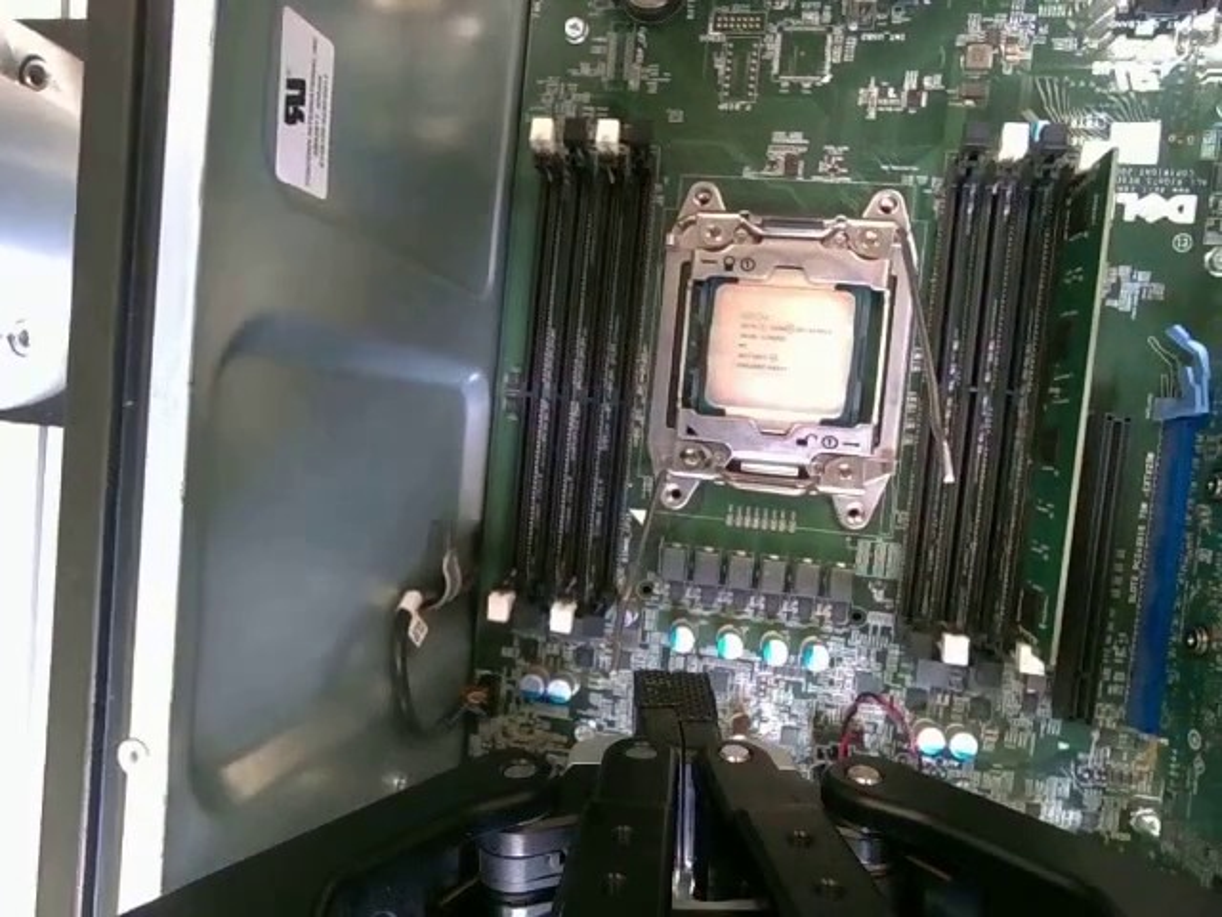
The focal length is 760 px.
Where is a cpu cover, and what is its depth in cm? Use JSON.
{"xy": [678, 344], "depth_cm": 23.8}
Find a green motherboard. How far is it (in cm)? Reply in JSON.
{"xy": [800, 77], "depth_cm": 23.1}
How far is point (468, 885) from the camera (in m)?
0.106
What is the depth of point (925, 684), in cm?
23.0
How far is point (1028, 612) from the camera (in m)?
0.212
